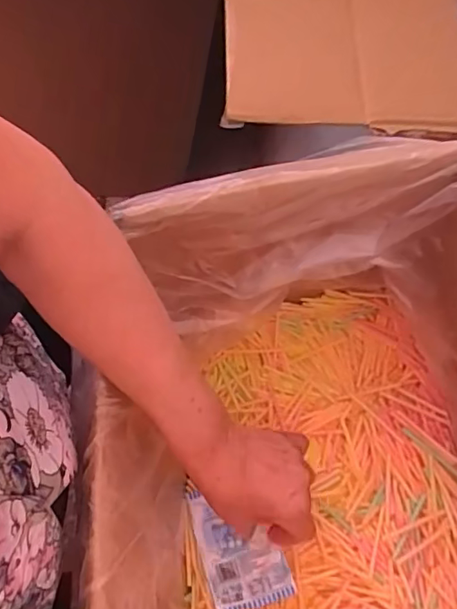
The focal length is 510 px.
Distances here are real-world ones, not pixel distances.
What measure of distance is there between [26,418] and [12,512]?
54 mm

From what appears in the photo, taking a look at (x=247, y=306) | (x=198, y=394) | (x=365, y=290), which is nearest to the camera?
(x=198, y=394)

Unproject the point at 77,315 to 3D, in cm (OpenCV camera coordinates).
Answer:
(-9.3, 0.7, 30.2)

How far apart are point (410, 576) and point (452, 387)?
6.45 inches

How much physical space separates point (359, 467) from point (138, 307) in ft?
0.948

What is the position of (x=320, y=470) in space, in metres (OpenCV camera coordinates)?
(0.082, 0.156, 0.494)

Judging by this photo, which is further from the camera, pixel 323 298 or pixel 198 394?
pixel 323 298

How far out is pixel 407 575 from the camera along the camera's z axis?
17.47 inches

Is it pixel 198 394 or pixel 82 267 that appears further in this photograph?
pixel 198 394

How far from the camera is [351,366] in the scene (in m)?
0.533

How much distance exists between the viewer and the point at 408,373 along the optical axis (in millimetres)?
514

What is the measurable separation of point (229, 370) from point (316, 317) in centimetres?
10.6

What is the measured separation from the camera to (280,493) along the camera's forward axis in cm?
37.7

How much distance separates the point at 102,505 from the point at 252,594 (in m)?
0.198

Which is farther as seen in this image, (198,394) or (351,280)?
(351,280)

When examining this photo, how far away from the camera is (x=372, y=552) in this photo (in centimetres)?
45.6

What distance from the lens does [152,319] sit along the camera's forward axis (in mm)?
321

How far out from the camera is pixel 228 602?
44.1 cm

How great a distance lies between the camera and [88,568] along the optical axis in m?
0.305

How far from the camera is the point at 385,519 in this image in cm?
46.6

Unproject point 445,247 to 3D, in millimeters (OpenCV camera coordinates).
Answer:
(148, -39, 385)

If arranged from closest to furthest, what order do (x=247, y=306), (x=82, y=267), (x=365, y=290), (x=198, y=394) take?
(x=82, y=267), (x=198, y=394), (x=247, y=306), (x=365, y=290)

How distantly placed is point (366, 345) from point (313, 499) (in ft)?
0.525
